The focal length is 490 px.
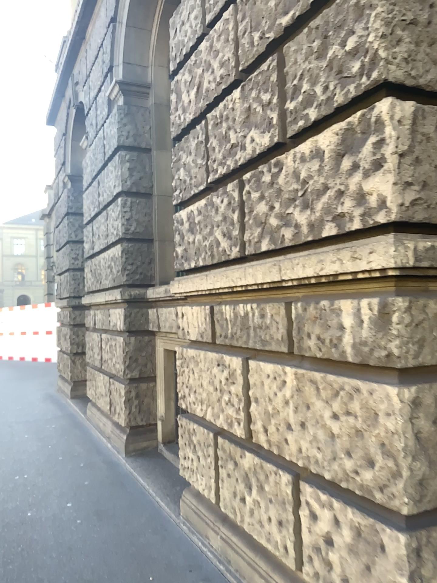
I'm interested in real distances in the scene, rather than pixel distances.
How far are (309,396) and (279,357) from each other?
1.09 feet

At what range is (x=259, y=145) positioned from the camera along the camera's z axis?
2.57 m

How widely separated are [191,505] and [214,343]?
1.30m

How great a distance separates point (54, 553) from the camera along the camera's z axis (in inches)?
127

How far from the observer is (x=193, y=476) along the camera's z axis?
3465 millimetres

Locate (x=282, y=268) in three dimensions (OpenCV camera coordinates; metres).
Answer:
(0.31, -0.08, 2.34)

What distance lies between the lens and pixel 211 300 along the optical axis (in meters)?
3.15

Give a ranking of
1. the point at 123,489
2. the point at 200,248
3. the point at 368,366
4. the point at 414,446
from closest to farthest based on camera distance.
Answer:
the point at 414,446 < the point at 368,366 < the point at 200,248 < the point at 123,489

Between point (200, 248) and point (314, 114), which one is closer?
point (314, 114)

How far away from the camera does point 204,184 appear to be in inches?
128

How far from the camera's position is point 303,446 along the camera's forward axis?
2217mm

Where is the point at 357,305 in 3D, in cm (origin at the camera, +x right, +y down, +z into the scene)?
(54, 8, 189)

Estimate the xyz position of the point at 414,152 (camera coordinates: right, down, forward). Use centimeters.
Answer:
(70, -47, 174)

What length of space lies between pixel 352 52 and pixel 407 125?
1.25 ft

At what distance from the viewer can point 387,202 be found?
5.80 ft

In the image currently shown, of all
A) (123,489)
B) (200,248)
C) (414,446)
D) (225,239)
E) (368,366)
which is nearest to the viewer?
(414,446)

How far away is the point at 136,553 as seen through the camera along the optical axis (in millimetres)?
3141

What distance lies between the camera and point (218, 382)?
120 inches

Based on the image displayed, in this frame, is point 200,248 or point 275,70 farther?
point 200,248

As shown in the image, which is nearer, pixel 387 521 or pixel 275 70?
pixel 387 521

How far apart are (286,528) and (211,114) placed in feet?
7.93

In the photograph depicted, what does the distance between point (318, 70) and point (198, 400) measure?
2.24m

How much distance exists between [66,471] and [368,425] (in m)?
3.81
